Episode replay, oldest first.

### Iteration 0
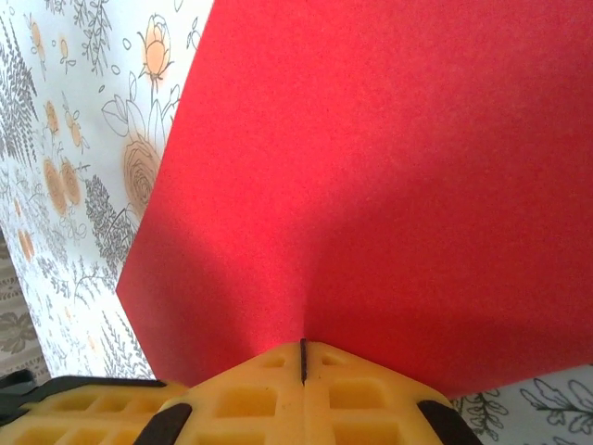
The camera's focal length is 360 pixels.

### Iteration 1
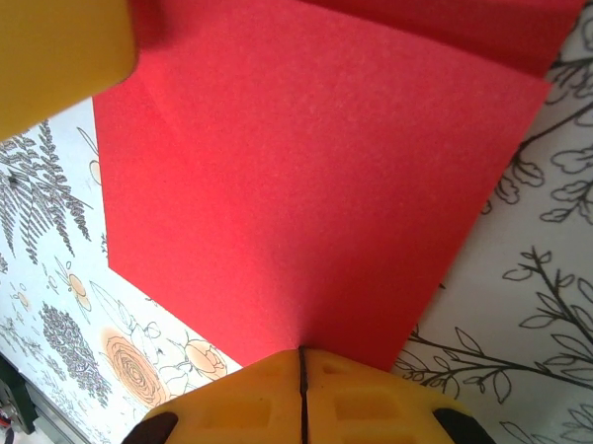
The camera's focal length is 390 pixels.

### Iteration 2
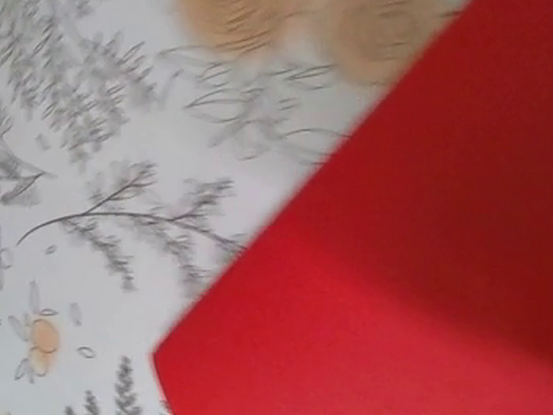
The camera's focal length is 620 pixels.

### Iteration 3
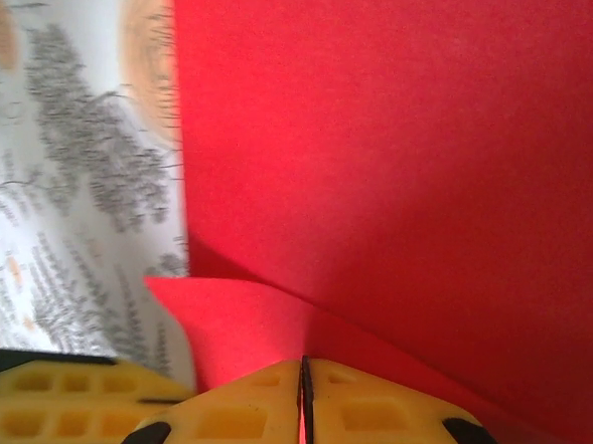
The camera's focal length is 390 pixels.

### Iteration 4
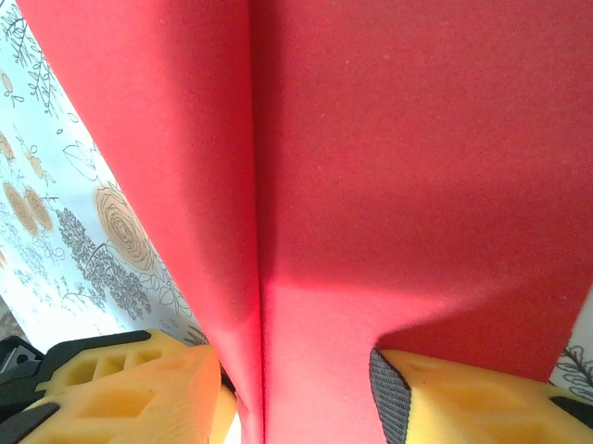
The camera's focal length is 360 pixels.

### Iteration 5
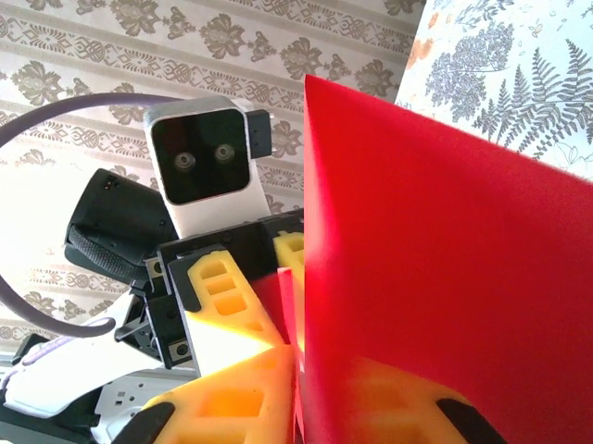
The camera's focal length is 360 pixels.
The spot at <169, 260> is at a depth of 6.5 in.
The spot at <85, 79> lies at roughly 22.7 in from the camera.
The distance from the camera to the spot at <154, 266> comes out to 7.1 in.
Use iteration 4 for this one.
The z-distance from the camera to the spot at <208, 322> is 4.0 in.
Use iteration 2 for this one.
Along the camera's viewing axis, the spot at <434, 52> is 5.1 in out.
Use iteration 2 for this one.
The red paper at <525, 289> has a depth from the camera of 4.8 in.
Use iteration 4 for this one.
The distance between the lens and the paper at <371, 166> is 2.6 in.
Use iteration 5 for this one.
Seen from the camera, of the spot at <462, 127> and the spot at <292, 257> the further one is the spot at <462, 127>.
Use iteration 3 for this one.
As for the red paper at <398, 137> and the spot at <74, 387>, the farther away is the spot at <74, 387>.
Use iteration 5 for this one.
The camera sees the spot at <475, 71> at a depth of 15.6 in.
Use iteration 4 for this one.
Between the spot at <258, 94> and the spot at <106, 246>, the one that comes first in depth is the spot at <258, 94>.
